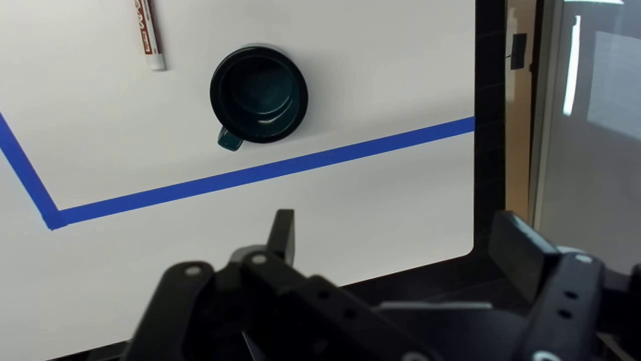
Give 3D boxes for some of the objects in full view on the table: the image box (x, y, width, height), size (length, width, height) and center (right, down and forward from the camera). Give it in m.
1. dark green mug: [210, 44, 98, 107], [0.109, 0.101, 0.089], [-0.072, -0.105, 0.433] m

